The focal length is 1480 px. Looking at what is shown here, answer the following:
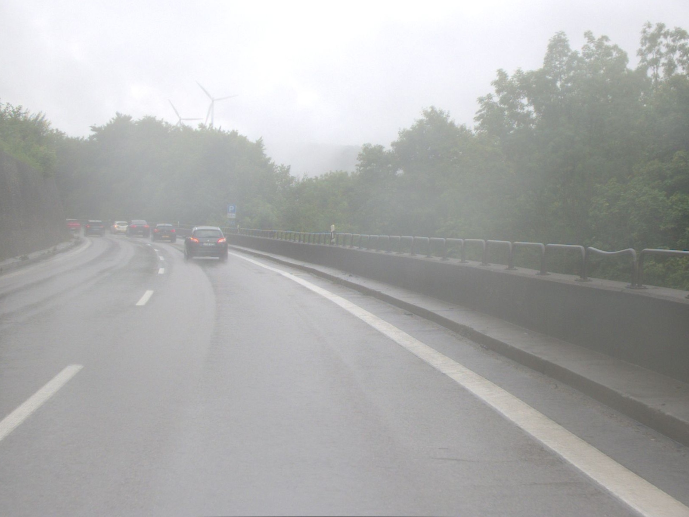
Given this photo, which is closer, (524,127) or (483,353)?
(483,353)

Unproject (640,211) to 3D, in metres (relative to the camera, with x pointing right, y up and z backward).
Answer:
(9.64, 1.51, -48.30)

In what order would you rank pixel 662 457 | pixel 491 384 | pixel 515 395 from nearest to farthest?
1. pixel 662 457
2. pixel 515 395
3. pixel 491 384

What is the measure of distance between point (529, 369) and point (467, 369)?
2.14 feet

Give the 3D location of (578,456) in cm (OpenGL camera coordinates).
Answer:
(159, -134, -1006)

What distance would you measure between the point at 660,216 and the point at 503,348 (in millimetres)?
28374

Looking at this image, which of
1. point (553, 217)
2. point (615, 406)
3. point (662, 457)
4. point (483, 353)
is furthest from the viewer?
point (553, 217)

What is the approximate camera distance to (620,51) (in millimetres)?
62245

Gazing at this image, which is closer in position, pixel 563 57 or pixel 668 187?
pixel 668 187

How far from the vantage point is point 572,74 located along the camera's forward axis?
6082 cm

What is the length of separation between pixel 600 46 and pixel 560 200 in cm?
1262

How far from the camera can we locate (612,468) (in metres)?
9.43

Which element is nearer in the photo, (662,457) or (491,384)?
(662,457)

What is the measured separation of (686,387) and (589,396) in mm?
879

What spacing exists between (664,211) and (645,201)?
4.79 feet

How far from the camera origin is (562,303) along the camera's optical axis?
18259 millimetres

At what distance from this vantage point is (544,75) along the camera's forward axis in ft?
209

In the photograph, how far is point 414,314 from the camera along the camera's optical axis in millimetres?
25403

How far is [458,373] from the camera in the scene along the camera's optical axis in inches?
606

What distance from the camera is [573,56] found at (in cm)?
6102

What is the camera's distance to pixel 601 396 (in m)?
13.0

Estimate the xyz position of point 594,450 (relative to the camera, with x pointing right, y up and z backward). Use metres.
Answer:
(1.74, -1.32, -10.30)

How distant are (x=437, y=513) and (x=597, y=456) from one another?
7.52 ft
